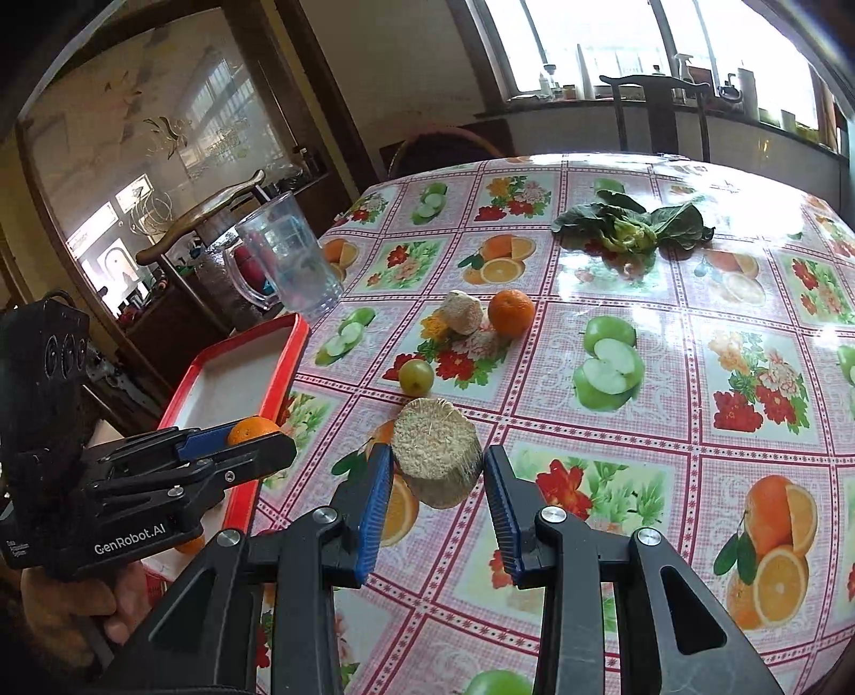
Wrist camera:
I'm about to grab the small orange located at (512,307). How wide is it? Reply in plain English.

roughly 3.5 centimetres

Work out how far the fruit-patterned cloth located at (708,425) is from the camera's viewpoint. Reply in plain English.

Roughly 14.7 centimetres.

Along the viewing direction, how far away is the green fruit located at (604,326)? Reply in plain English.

Its depth is about 22.7 centimetres.

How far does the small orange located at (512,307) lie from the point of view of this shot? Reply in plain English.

It's about 23.4 centimetres away.

